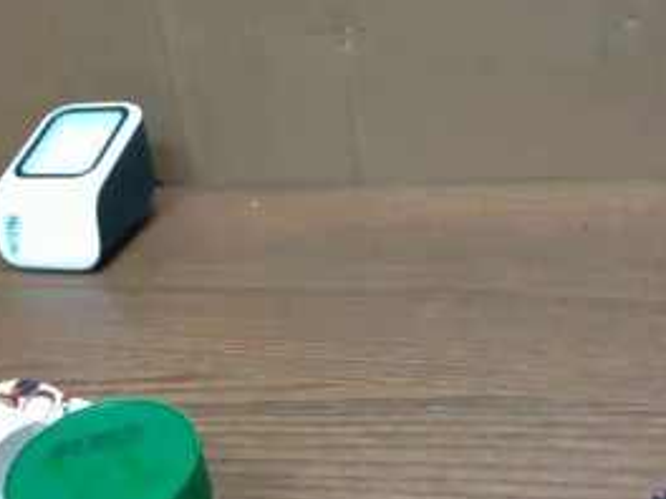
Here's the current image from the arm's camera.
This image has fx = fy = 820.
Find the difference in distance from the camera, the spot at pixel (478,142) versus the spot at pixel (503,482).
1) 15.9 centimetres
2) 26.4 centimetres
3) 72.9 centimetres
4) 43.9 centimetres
2
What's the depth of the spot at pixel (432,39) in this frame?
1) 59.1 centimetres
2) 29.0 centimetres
1
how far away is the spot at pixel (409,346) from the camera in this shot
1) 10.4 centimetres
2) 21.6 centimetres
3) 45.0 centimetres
3
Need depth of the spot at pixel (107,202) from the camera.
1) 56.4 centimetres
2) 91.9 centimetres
1
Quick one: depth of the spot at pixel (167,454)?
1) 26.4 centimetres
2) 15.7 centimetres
1
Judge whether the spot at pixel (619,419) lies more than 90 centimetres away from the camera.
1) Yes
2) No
2
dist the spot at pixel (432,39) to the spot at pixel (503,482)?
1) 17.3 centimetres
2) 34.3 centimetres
2
